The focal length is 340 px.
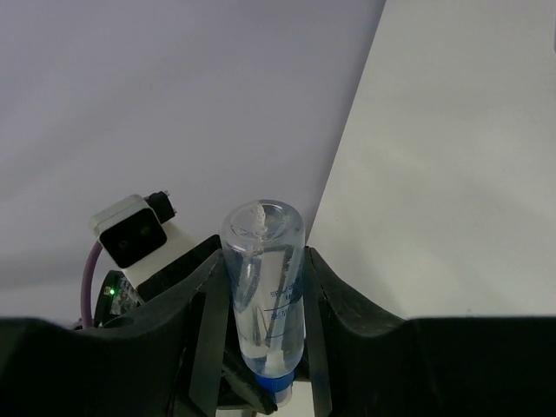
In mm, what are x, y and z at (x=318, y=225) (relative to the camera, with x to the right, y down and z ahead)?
(80, 30, 708)

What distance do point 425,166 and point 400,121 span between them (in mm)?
103

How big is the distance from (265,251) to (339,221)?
0.505 meters

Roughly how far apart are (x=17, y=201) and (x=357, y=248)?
63.2 cm

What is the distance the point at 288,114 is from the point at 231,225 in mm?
561

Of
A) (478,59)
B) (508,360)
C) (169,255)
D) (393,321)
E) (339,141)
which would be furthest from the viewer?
(339,141)

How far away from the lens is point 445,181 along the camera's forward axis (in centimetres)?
36.7

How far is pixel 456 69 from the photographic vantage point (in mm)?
382

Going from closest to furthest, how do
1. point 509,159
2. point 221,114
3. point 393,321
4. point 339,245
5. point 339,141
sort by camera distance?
point 393,321 < point 509,159 < point 339,245 < point 221,114 < point 339,141

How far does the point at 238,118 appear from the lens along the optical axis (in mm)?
648

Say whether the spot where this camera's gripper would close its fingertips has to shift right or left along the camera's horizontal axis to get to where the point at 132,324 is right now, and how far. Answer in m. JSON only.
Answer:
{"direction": "left", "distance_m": 0.025}

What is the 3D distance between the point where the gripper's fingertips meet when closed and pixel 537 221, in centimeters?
23.0

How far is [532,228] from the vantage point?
261mm

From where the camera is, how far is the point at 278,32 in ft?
1.960

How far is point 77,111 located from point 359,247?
0.536 m

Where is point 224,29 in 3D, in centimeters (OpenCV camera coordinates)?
(-9.4, -31.1, 58.4)

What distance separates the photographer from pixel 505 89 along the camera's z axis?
0.312 metres

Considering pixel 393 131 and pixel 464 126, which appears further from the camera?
pixel 393 131

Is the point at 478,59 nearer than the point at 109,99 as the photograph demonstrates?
Yes

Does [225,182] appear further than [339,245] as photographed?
Yes

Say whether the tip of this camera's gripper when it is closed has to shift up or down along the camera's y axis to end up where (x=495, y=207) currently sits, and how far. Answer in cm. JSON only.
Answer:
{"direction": "up", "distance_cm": 2.2}

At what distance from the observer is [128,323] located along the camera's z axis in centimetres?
7.2

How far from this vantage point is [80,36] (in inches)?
21.85

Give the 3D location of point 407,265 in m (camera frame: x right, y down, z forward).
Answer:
(0.149, 0.064, 0.402)

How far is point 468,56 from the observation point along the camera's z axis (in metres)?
0.367

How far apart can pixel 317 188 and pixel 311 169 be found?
0.142 ft

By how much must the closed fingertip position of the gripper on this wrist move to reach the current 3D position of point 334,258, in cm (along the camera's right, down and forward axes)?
(10.2, 6.4, 45.3)
